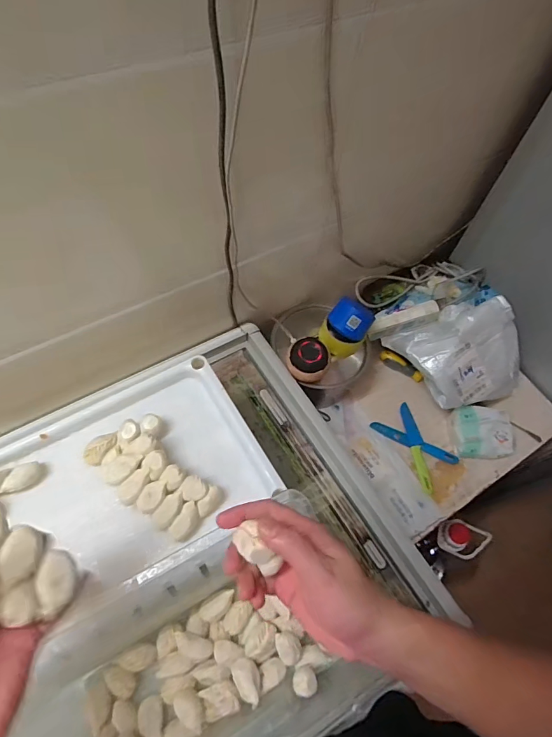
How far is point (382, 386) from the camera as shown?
36.33 inches

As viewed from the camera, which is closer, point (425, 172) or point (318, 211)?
point (318, 211)

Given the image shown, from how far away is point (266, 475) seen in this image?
23.20 inches

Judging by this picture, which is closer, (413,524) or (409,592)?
(409,592)

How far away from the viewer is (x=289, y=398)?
75.9 centimetres

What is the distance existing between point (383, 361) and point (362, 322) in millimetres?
222

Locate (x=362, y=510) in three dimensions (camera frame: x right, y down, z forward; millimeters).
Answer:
(139, 228, 683)

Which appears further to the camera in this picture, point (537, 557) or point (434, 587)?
point (537, 557)

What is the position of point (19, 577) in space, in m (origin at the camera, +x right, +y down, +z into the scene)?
(-0.204, 0.166, 0.339)

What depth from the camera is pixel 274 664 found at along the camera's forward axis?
553 millimetres

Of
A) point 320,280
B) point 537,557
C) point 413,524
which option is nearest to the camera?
point 413,524

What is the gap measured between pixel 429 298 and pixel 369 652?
75.1 cm

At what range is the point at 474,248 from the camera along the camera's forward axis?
103.9 cm

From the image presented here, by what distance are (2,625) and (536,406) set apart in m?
0.990

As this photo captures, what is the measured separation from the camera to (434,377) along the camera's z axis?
0.824 meters

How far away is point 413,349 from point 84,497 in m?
0.618

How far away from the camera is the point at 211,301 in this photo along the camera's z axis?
0.749m

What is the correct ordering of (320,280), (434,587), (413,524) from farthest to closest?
(320,280) → (413,524) → (434,587)

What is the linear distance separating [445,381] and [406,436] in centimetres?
14.8

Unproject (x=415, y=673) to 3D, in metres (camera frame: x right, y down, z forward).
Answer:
(0.107, 0.234, 0.327)

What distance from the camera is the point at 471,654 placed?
1.085ft

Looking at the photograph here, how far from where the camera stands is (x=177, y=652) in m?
0.551

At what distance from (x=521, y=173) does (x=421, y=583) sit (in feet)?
2.588
